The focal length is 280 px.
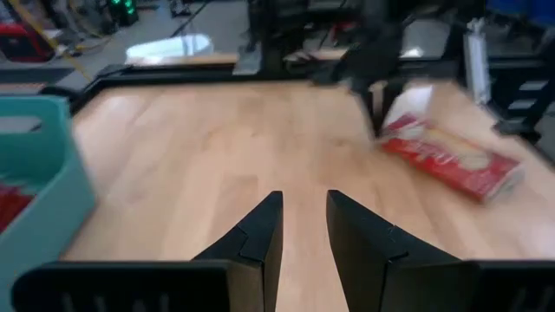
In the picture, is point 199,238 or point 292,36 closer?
point 199,238

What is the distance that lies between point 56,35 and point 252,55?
402.1 cm

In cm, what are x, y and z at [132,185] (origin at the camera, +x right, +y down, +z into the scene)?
(-19.0, 3.5, 36.1)

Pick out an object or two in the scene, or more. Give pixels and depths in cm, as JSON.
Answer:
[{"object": "held bag", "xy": [451, 160], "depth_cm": 35.6}]

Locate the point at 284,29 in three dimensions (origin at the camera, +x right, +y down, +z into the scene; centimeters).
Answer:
(0.8, -25.0, 54.0)

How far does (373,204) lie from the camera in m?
0.32

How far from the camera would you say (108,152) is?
417 mm

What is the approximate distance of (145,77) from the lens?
58.6 centimetres

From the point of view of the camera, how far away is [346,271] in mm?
83

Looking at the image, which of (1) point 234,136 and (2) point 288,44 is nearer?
(1) point 234,136

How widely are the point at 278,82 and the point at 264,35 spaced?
9.4 centimetres

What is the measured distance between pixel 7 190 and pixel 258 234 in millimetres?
345

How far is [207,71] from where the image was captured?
60.0 cm

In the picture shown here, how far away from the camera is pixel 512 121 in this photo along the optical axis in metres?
0.43

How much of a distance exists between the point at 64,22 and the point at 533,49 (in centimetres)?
487.4

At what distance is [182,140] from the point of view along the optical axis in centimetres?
43.4

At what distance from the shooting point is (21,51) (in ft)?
10.27

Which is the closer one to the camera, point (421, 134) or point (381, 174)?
point (381, 174)
